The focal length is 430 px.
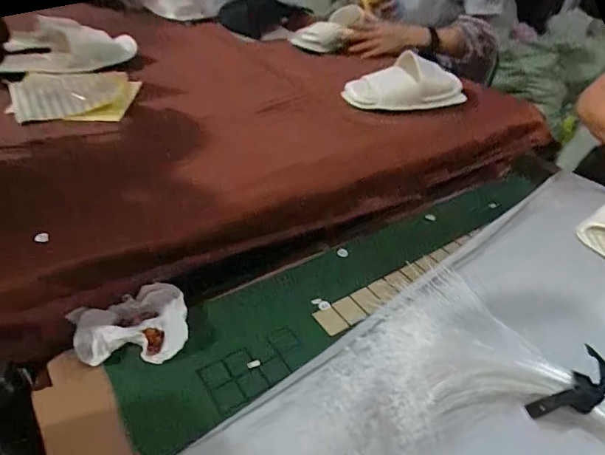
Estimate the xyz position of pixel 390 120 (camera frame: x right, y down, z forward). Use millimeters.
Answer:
(156, -188, 756)

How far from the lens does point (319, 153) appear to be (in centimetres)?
69.3

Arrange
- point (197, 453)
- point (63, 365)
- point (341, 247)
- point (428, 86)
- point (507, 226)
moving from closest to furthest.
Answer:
point (197, 453) → point (63, 365) → point (341, 247) → point (507, 226) → point (428, 86)

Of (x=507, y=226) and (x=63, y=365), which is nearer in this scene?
(x=63, y=365)

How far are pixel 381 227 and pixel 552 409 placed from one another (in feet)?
1.049

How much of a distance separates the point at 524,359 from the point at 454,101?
0.500 m

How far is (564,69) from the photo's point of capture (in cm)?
204.0

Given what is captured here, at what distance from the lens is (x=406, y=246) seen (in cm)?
71.0

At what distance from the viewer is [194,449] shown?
386 millimetres

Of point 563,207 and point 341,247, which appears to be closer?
point 341,247

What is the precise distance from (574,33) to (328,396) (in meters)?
2.231

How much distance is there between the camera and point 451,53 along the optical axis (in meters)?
1.100

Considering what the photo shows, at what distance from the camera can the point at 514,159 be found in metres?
0.789

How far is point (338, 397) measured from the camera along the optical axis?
0.438m

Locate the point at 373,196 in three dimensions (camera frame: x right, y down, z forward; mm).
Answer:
(102, -44, 611)

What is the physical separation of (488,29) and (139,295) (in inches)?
41.70

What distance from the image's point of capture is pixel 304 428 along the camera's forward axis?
1.368 feet

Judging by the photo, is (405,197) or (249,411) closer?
(249,411)

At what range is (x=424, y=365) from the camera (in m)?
0.451

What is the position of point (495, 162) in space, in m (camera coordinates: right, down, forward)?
(0.345, -0.115, 0.765)

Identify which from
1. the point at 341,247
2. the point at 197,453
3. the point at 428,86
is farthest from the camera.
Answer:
the point at 428,86

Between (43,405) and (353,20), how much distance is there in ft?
3.263

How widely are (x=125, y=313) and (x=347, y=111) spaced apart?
0.482 metres
